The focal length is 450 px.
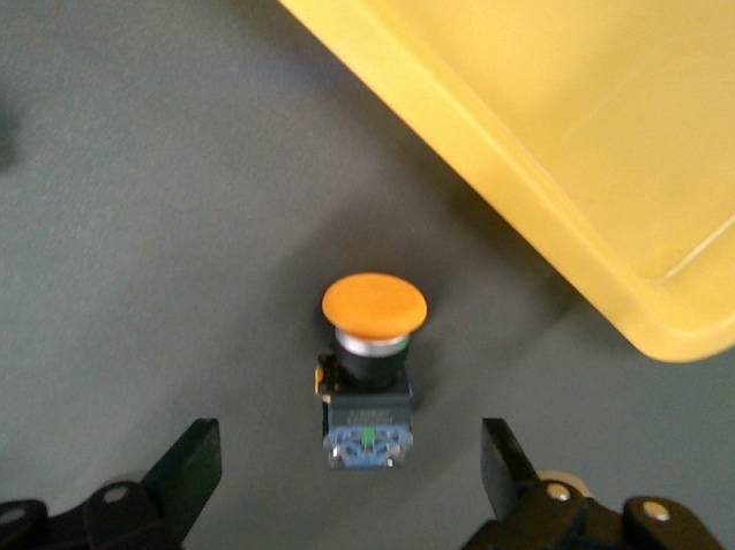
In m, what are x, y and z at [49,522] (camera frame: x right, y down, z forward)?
(-0.074, 0.058, 0.104)

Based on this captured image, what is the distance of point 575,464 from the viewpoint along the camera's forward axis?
0.804 ft

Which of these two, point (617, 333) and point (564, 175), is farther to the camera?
point (617, 333)

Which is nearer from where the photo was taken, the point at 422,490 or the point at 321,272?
the point at 321,272

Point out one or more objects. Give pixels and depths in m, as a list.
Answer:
- yellow tray (552,148): 0.171 m
- yellow button (370,362): 0.165 m

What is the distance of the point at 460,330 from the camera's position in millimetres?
201

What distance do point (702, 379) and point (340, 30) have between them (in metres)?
0.25

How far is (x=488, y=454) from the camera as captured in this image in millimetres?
138

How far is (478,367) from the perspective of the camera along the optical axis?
211mm

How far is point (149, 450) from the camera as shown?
0.21m

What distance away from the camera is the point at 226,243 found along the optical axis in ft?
0.57

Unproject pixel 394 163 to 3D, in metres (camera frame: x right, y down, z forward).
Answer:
(0.010, -0.042, 0.168)

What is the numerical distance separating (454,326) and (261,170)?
0.347 ft

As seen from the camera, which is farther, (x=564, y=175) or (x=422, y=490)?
(x=422, y=490)

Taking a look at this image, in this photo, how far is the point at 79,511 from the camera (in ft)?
0.35

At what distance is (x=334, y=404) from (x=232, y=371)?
53mm

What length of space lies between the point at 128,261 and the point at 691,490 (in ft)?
1.09

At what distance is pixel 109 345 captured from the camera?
18.4 centimetres
